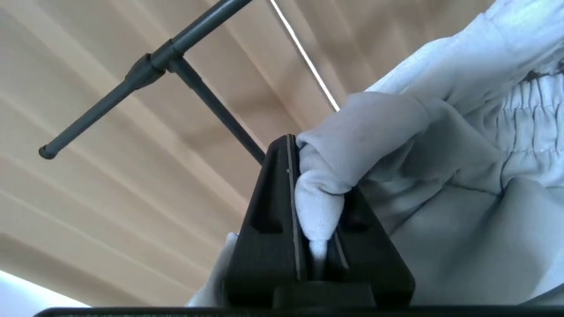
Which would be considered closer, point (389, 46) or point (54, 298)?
point (389, 46)

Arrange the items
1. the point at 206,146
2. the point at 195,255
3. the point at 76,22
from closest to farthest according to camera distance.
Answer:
the point at 76,22 < the point at 206,146 < the point at 195,255

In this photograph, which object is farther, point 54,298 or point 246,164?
point 54,298

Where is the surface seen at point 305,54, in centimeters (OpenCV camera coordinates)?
(4.9, -20.5, 55.6)

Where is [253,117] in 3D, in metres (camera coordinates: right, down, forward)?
(-0.061, -0.094, 0.645)

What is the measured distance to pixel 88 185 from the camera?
0.765 metres

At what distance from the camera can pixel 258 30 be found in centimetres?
52.8

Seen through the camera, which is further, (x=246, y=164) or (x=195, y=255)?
(x=195, y=255)

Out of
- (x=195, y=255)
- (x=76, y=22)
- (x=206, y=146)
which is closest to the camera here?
(x=76, y=22)

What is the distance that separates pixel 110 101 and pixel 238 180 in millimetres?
447

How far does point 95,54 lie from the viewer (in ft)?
1.780

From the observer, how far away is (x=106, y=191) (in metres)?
0.778

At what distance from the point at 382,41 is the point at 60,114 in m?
0.706

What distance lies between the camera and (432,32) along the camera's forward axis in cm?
54.9

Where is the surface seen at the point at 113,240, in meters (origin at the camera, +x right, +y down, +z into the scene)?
(-0.545, 0.267, 0.921)

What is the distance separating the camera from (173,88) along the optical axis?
581mm

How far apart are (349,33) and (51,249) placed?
112.9 cm

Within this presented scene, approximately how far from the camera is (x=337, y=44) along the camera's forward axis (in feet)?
1.823

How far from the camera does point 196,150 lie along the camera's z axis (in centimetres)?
68.6

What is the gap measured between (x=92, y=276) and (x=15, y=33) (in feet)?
2.925

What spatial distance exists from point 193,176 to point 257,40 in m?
0.382

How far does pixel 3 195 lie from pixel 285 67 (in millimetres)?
860

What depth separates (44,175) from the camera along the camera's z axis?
2.428ft
